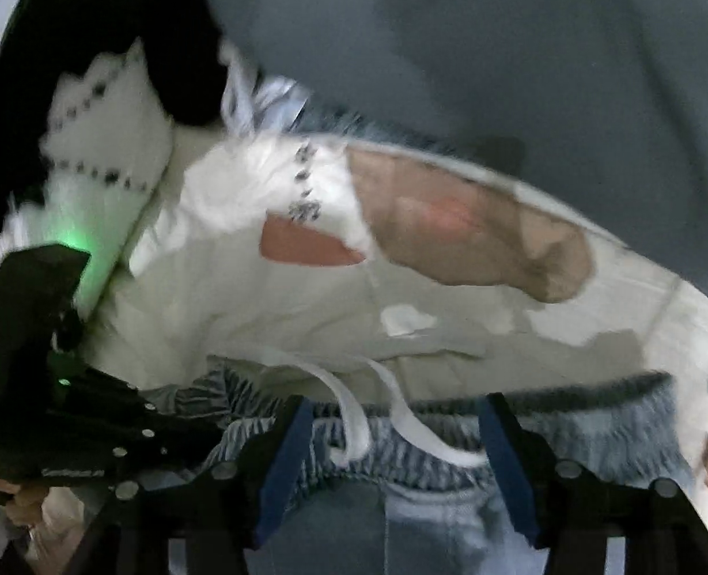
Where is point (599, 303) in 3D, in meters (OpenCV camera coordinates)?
(0.161, 0.009, 0.193)

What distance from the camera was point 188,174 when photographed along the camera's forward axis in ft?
0.90

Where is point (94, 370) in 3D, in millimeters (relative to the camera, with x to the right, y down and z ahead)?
(-159, 46, 168)

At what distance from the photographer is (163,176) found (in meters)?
0.28

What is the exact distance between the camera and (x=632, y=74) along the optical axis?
11.9cm

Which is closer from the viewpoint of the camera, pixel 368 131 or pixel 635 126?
pixel 635 126

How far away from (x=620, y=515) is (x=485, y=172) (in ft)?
0.79

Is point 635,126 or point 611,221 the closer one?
point 635,126

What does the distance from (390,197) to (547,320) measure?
5.38 inches

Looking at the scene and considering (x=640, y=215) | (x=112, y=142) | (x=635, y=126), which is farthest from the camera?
(x=112, y=142)

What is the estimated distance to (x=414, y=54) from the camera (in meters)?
0.20

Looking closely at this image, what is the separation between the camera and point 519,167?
22.3 centimetres

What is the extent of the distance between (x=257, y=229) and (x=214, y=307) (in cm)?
6.3

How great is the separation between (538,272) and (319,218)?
0.516 feet

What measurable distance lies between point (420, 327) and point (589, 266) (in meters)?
0.13

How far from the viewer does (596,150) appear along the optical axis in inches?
6.81

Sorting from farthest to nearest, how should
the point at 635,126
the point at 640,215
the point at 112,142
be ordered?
1. the point at 112,142
2. the point at 640,215
3. the point at 635,126

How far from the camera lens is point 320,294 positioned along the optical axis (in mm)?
232

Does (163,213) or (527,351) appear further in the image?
(163,213)

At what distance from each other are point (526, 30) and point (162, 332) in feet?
1.00

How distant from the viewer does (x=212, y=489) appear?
0.216ft

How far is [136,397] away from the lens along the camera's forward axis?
15.8cm

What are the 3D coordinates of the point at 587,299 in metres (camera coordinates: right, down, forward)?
(0.152, 0.006, 0.197)
